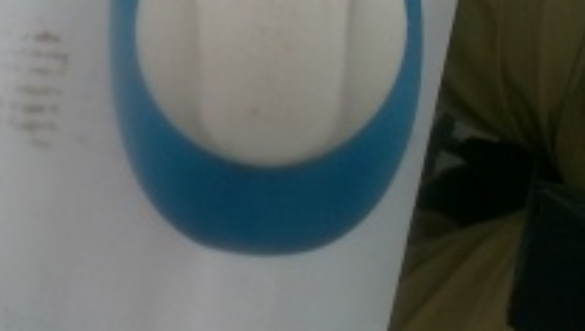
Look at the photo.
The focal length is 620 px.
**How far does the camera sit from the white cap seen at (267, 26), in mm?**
About 74 millimeters.

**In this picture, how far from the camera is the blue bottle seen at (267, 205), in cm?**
I'd estimate 9.3 centimeters.

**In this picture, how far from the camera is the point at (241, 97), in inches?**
2.9 inches or so.

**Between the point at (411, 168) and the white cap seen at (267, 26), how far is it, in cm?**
About 31.9 centimeters apart.

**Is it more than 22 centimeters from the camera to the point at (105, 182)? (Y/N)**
Y.

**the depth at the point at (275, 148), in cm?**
It's roughly 7.6 centimeters from the lens.

